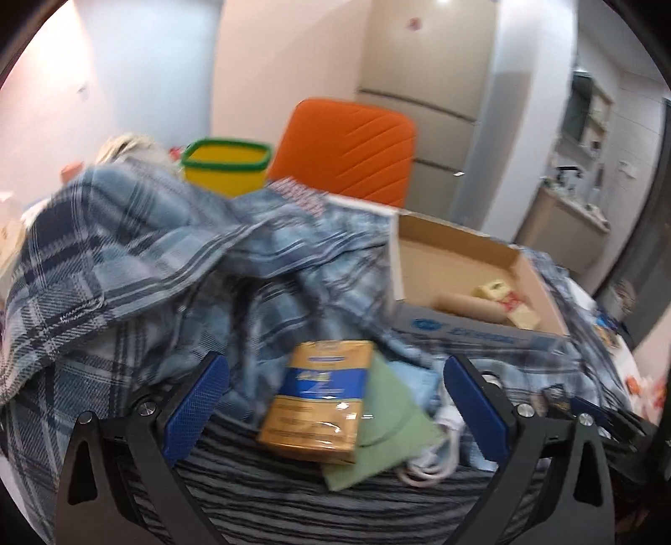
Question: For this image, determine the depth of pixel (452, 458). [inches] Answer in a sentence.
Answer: The depth of pixel (452, 458) is 5 in.

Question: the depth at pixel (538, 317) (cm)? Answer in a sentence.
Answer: Pixel (538, 317) has a depth from the camera of 28 cm.

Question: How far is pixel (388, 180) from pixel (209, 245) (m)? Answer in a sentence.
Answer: Measured point to point, pixel (388, 180) and pixel (209, 245) are 0.55 m apart.

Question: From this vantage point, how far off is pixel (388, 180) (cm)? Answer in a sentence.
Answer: Looking through the camera, pixel (388, 180) is about 59 cm away.

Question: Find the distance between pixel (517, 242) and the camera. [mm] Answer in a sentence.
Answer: From the lens, pixel (517, 242) is about 1264 mm away.

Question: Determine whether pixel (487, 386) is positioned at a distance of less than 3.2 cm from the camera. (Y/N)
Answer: N

